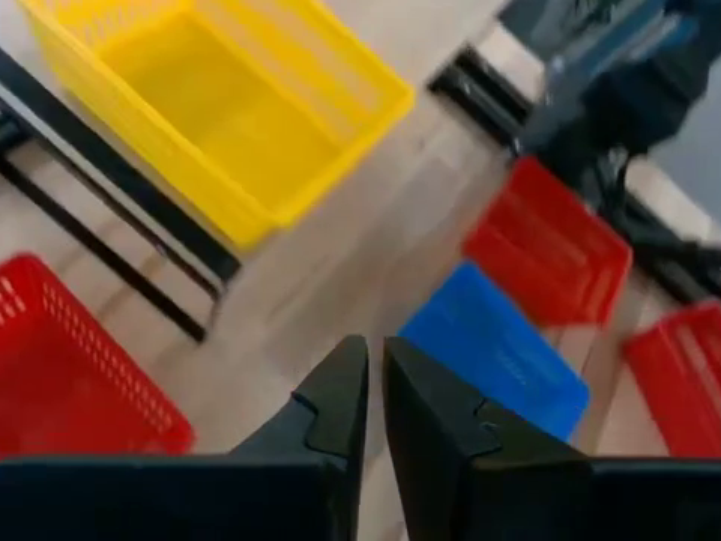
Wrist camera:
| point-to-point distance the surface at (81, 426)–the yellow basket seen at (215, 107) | 21.9 cm |
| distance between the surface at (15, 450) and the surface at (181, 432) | 10.7 cm |
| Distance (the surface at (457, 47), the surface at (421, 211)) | 16.3 cm |
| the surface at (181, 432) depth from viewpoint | 28.0 cm |
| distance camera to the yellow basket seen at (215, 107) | 26.2 cm |
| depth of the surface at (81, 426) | 30.4 cm |
